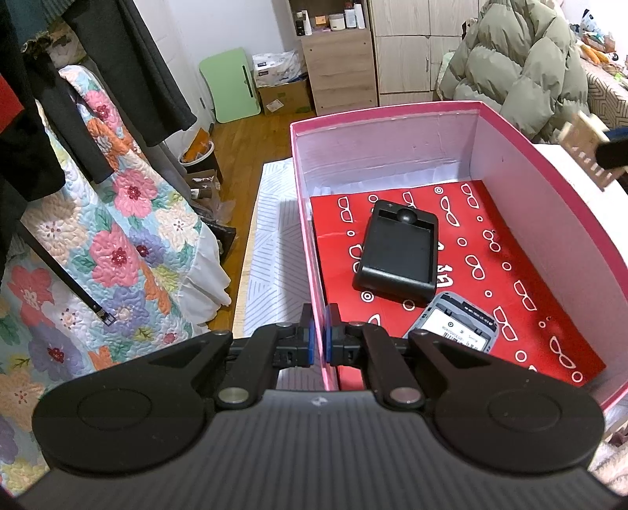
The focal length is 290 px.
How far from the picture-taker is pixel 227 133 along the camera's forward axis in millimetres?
2053

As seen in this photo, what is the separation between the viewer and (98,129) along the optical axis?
60.4 cm

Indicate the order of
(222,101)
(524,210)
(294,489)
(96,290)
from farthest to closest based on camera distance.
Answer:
(222,101)
(96,290)
(524,210)
(294,489)

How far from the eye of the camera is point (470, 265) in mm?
230

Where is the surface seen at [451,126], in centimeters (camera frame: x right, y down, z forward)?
(13.8, -12.1, 26.2)

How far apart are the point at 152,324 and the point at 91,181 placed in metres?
0.442

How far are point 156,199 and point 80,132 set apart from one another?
0.338 meters

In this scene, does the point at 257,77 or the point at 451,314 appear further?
the point at 257,77

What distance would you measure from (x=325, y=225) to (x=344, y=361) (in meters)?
0.174

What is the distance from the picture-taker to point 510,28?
59.6 cm

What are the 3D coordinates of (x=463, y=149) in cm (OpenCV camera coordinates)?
(16.3, -10.5, 28.6)

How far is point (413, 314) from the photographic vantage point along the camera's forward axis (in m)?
0.202

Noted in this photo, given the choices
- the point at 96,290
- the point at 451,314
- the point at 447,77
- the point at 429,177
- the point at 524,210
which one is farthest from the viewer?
the point at 447,77

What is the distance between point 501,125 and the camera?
22.1 cm

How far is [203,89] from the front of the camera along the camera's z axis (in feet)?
6.516

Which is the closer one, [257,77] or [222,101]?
[257,77]

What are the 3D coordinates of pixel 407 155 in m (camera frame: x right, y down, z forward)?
(0.094, -0.092, 0.285)

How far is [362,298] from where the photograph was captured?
21.3 centimetres

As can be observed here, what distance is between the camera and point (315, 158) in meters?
0.278

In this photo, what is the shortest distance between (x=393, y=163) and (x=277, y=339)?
24.6 cm

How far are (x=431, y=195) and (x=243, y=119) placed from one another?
222.4 centimetres

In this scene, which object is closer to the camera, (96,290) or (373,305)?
(373,305)

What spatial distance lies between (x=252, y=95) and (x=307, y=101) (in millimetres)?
467
